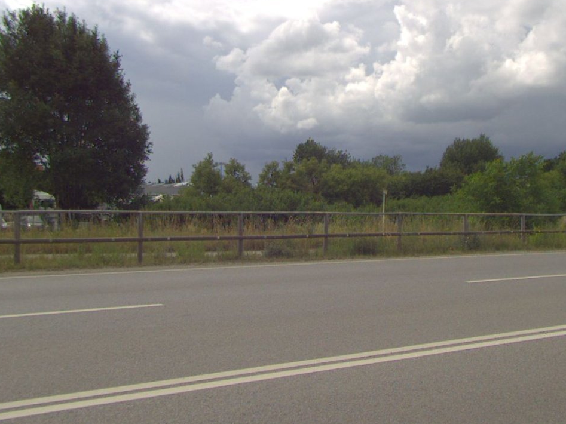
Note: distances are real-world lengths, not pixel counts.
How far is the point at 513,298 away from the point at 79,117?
2925 cm

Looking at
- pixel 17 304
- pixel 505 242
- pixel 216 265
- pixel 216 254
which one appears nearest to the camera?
pixel 17 304

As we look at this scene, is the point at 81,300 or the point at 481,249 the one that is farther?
the point at 481,249

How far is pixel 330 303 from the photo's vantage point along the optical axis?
8225 mm

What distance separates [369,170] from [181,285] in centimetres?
4448

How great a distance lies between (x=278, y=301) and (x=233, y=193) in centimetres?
2101

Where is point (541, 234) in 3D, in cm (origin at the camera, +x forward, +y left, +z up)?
(2015, -876, -75)

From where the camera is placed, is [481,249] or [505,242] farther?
[505,242]

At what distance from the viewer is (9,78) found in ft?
101

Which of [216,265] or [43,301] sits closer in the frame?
[43,301]

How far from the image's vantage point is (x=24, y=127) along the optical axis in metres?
32.3

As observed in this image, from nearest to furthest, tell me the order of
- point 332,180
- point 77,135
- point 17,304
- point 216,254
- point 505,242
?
point 17,304 → point 216,254 → point 505,242 → point 77,135 → point 332,180

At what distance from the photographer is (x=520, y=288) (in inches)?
399

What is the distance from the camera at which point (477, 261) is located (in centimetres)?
1396

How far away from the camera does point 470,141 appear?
2925 inches

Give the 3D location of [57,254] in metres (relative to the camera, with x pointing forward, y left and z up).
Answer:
(13.80, 5.33, -0.95)

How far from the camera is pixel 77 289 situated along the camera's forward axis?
888 cm

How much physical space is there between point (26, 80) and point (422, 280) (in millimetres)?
28755

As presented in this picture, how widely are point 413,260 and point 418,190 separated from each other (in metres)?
38.0

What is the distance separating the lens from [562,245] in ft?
60.4

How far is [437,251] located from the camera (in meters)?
16.2

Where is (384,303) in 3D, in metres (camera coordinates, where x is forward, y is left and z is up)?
(8.41, -1.43, -1.25)

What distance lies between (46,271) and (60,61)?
969 inches
